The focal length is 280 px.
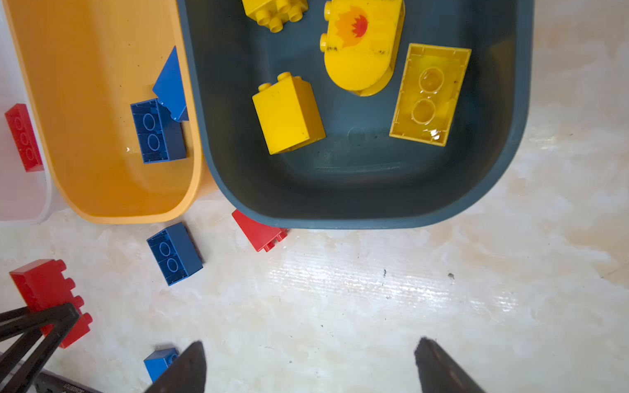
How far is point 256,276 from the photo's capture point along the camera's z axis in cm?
25.7

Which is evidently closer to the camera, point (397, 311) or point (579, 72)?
point (579, 72)

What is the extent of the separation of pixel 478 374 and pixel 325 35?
24.2cm

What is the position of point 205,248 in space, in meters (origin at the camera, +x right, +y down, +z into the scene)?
(-0.108, 0.048, 0.274)

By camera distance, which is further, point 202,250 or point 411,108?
point 202,250

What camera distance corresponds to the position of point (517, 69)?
4.27 inches

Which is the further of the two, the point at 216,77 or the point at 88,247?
the point at 88,247

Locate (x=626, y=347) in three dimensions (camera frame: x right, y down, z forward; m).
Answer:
(0.188, 0.086, 0.168)

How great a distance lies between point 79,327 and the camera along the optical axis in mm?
220

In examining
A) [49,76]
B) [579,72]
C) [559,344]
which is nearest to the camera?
[579,72]

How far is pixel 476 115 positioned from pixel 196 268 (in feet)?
0.840

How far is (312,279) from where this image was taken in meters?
0.237

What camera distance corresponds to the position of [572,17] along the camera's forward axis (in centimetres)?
15.0

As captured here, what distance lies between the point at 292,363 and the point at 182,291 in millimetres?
137

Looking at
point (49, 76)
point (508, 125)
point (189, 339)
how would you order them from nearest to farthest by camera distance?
point (508, 125) < point (49, 76) < point (189, 339)

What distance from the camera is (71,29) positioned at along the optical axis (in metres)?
0.243

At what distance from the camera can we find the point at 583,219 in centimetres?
16.4

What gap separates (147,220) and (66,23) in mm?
188

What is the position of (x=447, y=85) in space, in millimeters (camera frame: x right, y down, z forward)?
(73, -57, 154)

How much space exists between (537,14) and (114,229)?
1.344ft

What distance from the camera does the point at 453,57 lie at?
0.150 meters

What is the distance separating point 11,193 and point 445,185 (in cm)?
44.9

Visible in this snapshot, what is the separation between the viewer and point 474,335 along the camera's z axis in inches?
7.80
